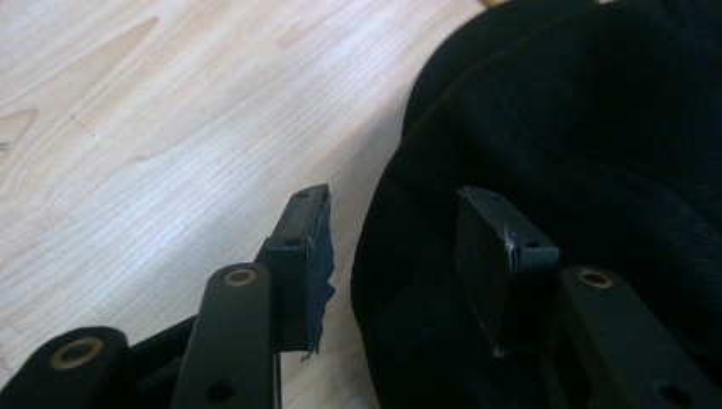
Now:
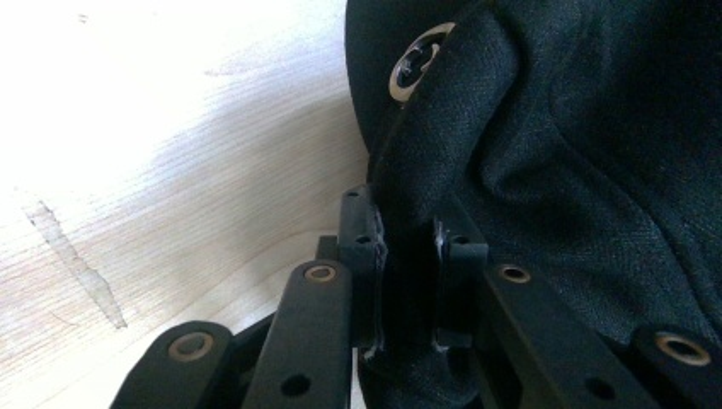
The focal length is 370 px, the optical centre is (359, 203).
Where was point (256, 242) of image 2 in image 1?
hidden
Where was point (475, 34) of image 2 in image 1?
moved
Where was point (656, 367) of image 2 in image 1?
on the gripper
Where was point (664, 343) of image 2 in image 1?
on the gripper
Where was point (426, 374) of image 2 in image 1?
moved
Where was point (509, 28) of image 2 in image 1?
moved
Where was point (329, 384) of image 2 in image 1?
on the gripper
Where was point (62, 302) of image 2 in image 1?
out of view
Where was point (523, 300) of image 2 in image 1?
on the gripper
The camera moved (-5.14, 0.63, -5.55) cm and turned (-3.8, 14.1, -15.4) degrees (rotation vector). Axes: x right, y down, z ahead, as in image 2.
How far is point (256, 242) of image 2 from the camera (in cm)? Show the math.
Same point in image 1: hidden, so can't triangulate
Depth: about 20.2 cm
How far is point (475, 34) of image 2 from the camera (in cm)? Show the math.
Same point in image 1: it moved, so can't triangulate
Depth: about 8.7 cm
